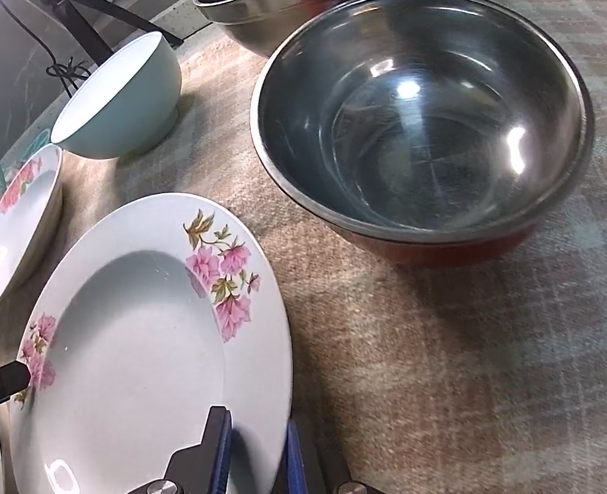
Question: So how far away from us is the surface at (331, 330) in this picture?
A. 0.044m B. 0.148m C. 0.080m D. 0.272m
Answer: B

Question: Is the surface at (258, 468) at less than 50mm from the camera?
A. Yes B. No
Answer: B

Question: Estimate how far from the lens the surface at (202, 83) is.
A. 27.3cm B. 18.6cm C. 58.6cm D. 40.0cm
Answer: A

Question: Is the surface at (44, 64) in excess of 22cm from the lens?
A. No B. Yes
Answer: B

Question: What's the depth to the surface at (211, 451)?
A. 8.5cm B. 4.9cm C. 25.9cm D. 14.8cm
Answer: A

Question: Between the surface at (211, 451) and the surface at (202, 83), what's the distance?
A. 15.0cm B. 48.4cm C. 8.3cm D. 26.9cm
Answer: D

